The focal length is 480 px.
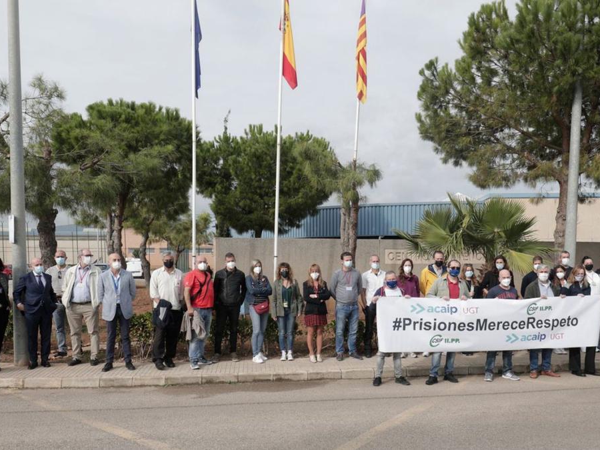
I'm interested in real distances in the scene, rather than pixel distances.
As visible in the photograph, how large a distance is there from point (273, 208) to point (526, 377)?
14897 millimetres

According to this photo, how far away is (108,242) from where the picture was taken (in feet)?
68.8

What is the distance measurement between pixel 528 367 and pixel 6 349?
30.1 ft

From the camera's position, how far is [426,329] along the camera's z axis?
285 inches

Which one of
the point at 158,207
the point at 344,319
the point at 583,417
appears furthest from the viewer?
the point at 158,207

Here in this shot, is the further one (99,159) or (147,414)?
(99,159)

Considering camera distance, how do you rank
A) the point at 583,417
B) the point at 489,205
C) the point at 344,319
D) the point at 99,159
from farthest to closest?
1. the point at 99,159
2. the point at 489,205
3. the point at 344,319
4. the point at 583,417

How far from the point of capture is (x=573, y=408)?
5.84m

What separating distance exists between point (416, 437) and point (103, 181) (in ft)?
31.6

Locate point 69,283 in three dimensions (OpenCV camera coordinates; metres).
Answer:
(-3.77, 0.96, 8.12)

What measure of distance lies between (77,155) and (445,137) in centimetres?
1022

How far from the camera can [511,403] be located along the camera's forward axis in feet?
19.9

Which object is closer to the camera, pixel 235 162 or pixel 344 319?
pixel 344 319

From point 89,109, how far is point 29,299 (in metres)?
11.2

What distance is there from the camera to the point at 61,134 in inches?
610

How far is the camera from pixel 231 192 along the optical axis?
21757mm

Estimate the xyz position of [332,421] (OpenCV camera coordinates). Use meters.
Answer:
(0.37, 2.25, 5.55)

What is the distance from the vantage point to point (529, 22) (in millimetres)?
10918

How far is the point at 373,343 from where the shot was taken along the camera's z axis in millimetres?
9001

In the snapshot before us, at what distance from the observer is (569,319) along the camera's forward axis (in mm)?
7522

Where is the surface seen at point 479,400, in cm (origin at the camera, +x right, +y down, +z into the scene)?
(235, 230, 625)

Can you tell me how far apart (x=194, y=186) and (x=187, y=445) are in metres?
9.53

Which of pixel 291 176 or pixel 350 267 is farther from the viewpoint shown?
pixel 291 176
